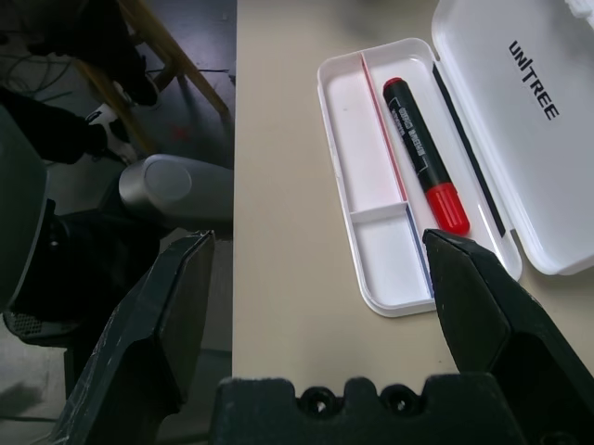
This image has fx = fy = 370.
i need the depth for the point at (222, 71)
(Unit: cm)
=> The estimated depth of the point at (222, 71) from the camera is 147.6 cm.
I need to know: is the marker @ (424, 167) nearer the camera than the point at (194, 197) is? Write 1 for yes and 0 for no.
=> 1
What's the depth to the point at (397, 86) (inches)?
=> The point at (397, 86) is at a depth of 10.0 in.
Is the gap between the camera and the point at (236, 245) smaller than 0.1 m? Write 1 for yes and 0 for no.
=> 0
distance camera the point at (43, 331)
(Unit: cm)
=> The range from the camera to the point at (43, 331) is 32.6 cm.
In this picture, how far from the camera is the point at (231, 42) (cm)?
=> In camera coordinates, the point at (231, 42) has a depth of 155.3 cm.
